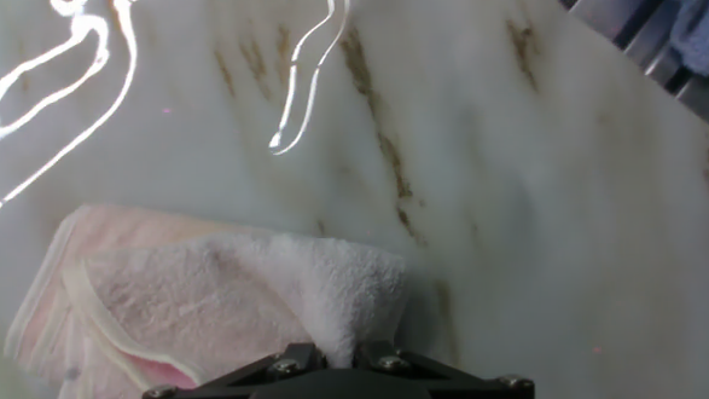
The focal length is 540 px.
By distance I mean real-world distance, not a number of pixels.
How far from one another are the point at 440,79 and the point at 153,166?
170 mm

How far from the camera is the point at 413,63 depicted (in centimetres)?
31.4

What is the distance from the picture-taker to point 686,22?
0.308 metres

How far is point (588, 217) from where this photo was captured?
30.8 centimetres

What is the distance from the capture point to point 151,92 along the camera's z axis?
0.312 m

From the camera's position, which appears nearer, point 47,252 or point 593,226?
point 47,252

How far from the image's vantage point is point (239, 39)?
0.315 meters

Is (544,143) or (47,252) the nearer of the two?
(47,252)

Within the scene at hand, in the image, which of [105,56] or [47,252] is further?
[105,56]

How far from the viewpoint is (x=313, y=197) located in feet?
1.008

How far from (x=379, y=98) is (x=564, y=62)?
0.108 metres

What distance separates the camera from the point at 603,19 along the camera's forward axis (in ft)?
1.053

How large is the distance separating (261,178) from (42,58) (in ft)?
0.469

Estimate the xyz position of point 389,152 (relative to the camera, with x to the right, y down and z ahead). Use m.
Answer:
(0.020, -0.026, 0.310)

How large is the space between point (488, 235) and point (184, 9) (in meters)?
0.217

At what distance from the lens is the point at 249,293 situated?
0.203 m

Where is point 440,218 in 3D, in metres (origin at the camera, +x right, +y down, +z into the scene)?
(0.048, 0.011, 0.307)

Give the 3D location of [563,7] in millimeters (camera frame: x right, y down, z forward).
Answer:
(121, -111, 319)

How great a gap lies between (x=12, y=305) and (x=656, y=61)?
389mm

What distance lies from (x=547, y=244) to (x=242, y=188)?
0.174 meters

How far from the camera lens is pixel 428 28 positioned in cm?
31.6
